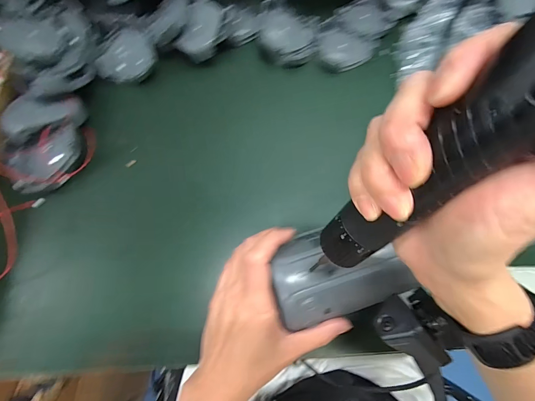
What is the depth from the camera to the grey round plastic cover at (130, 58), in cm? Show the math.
Opposite edges: (95, 60), (157, 60)
Actual span across the line of sight: about 8.3 cm
Apparent span = 157 - 95 = 62 px
Focal length: about 300 px
Distance from the camera = focal length * actual span / apparent span = 300 * 8.3 / 62 = 40.2 cm
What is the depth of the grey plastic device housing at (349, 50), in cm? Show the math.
Opposite edges: (317, 51), (374, 51)
Actual span across the line of sight: about 8.1 cm
Apparent span = 374 - 317 = 57 px
Distance from the camera = focal length * actual span / apparent span = 300 * 8.1 / 57 = 42.6 cm
